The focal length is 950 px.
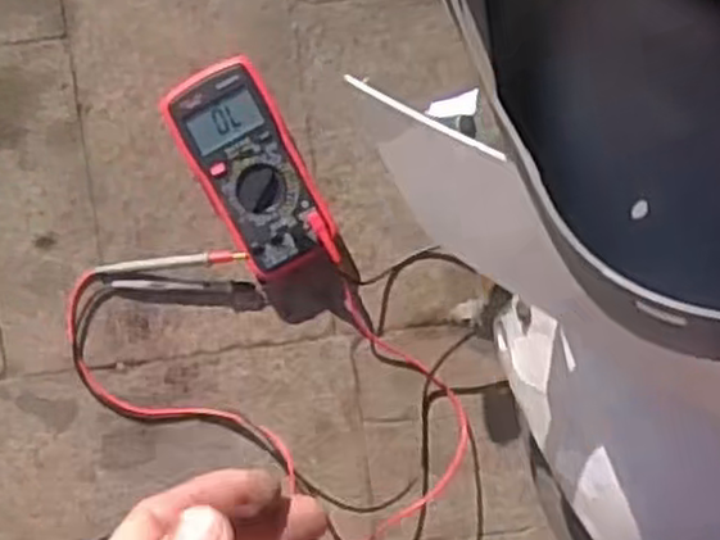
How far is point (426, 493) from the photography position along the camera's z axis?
2.916 feet

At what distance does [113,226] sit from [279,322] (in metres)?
0.173

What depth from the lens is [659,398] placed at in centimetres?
48.8

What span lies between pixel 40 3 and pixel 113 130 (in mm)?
128

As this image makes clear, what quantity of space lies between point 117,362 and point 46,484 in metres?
0.132

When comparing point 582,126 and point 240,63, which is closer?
point 582,126

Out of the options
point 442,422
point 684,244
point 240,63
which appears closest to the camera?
point 684,244

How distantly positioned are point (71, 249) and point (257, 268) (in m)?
0.170

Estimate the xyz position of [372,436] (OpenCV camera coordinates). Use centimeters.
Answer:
(1.1, 15.3, 88.0)

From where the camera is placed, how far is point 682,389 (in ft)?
1.586

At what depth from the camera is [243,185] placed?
814 millimetres

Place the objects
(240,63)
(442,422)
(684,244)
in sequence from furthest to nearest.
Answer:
(442,422), (240,63), (684,244)

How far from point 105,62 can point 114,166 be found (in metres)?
0.092

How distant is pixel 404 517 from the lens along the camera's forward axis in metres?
0.890

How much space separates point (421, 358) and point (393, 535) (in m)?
0.168

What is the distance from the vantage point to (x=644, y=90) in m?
0.312

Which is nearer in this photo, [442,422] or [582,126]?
[582,126]

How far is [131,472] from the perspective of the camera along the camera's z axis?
868 millimetres

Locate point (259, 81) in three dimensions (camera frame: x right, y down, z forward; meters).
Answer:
(-0.085, -0.160, 0.803)

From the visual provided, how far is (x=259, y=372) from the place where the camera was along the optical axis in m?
0.866

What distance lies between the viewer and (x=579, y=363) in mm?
499

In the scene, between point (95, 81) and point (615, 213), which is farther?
point (95, 81)

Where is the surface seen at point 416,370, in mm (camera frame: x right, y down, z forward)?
(50, 91, 873)
